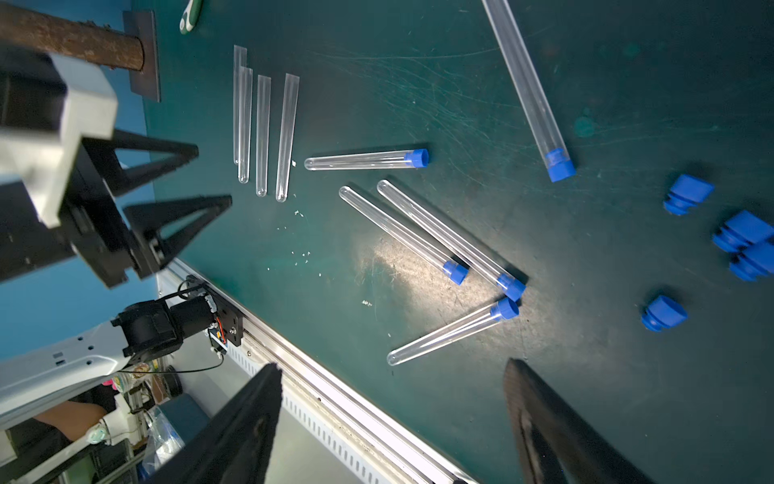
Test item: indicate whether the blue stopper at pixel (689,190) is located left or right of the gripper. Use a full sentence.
Relative to the end effector, the blue stopper at pixel (689,190) falls on the right.
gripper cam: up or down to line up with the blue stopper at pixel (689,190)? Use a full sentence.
As shown by the wrist cam, the gripper reaches the blue stopper at pixel (689,190) in aim by moving up.
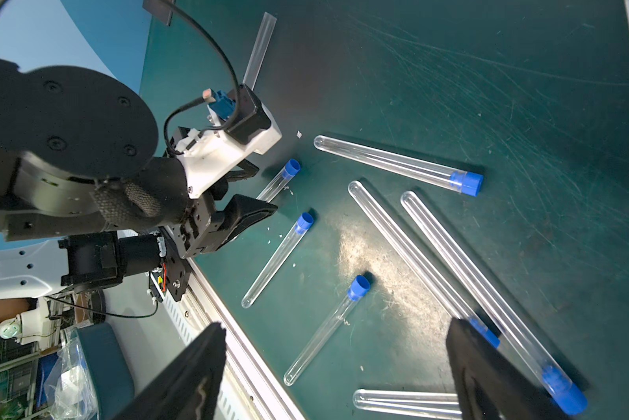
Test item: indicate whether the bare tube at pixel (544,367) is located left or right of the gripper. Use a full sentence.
Relative to the end effector, the bare tube at pixel (544,367) falls on the right.
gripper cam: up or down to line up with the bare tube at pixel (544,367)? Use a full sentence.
As shown by the wrist cam, the gripper reaches the bare tube at pixel (544,367) in aim by moving down.
